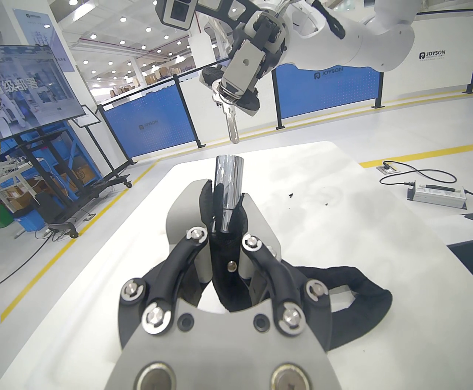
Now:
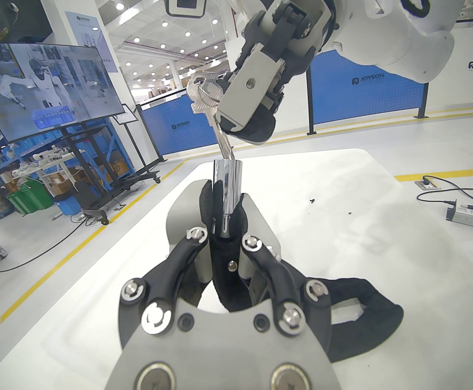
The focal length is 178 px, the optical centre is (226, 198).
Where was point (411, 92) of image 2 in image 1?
[367, 84]
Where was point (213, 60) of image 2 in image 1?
[177, 56]
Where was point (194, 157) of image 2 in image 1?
[166, 157]
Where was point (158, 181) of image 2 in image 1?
[129, 186]
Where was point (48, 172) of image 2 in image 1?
[4, 186]
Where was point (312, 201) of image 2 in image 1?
[290, 195]
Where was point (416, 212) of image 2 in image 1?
[385, 197]
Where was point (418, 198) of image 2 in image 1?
[381, 182]
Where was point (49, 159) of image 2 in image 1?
[4, 171]
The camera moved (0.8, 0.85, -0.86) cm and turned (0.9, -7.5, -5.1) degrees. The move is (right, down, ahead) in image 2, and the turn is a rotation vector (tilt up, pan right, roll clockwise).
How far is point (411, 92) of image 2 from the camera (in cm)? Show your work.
Same point in image 1: (367, 84)
Lens distortion: too large to triangulate
Depth by eye ≈ 210.4 cm
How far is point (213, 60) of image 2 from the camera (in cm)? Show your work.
Same point in image 1: (177, 56)
Lens distortion: too large to triangulate
Depth by eye ≈ 497.2 cm
